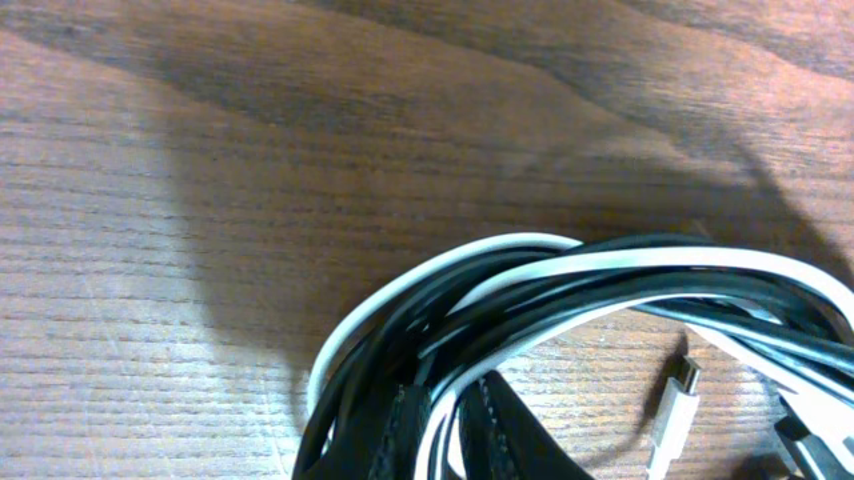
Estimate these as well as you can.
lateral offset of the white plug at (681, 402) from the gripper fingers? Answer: Right by 6.7 cm.
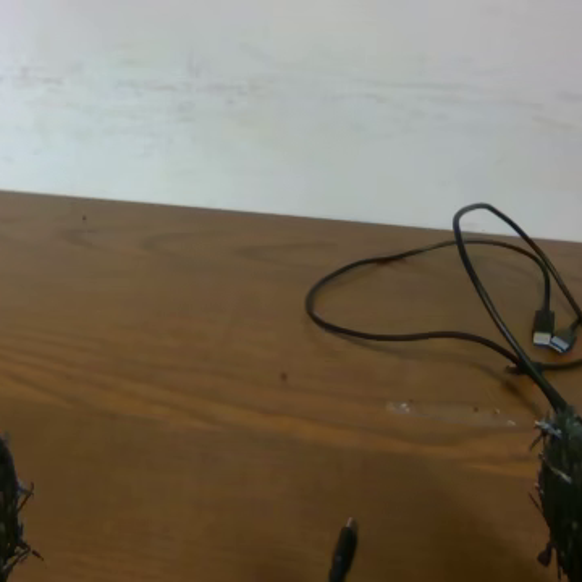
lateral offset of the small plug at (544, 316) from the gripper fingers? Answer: Right by 23.3 cm.
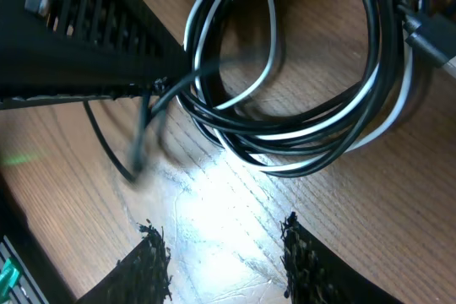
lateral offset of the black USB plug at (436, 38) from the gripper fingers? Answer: Right by 8.8 cm.
